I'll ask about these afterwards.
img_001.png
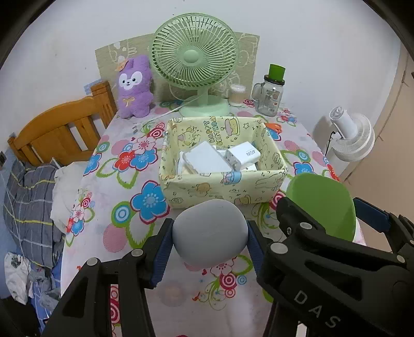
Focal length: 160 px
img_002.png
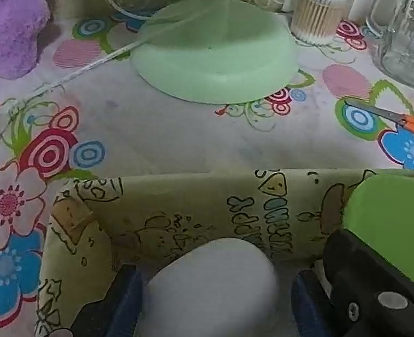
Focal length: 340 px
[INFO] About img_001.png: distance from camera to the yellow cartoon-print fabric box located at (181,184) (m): 0.218
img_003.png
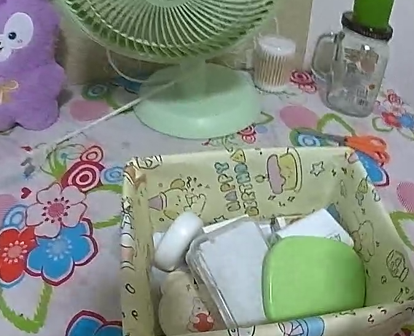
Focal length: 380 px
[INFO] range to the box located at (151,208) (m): 0.325
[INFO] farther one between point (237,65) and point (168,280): point (237,65)
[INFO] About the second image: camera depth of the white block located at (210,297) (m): 0.104
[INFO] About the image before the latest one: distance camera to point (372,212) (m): 0.112
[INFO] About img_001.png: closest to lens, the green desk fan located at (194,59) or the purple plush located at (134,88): green desk fan
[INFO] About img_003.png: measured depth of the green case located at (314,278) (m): 0.261
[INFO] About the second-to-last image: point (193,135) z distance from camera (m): 0.275
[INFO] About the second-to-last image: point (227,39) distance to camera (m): 0.315
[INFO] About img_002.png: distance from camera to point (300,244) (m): 0.176
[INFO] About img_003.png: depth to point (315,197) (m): 0.343
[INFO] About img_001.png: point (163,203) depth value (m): 0.300
